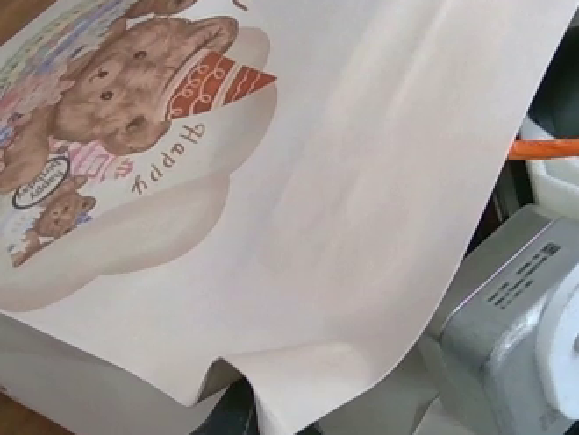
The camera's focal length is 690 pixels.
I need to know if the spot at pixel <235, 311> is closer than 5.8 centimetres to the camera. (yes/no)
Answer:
No.
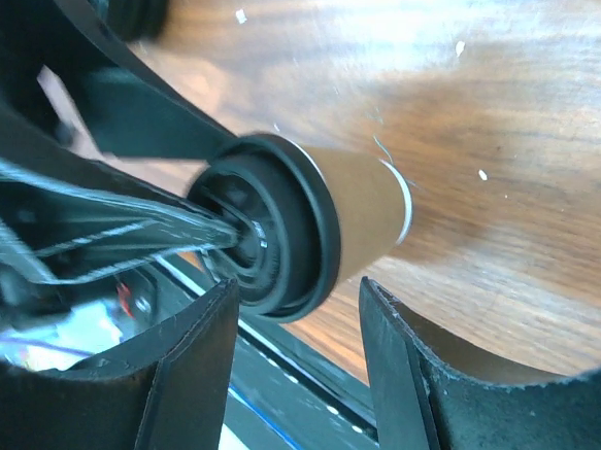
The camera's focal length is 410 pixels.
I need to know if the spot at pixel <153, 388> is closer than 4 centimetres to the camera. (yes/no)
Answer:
No.
